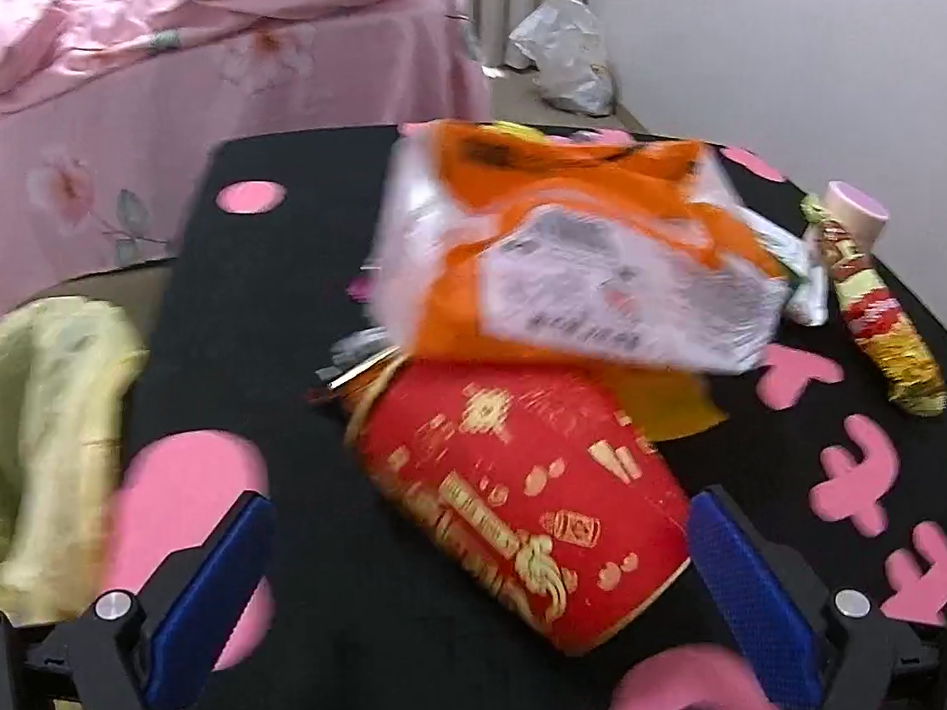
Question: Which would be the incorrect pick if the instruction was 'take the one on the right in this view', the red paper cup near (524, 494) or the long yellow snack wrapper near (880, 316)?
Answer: The red paper cup.

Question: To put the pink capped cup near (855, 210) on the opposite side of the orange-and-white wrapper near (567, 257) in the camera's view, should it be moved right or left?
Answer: Left.

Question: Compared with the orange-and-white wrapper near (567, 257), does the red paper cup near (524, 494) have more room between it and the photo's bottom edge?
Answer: No.

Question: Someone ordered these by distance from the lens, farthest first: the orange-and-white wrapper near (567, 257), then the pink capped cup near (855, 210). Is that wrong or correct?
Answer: Wrong.

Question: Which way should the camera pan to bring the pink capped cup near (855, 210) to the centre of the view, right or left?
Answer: Right.

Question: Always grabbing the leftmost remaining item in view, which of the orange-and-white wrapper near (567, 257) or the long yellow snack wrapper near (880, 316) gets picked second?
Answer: The long yellow snack wrapper.

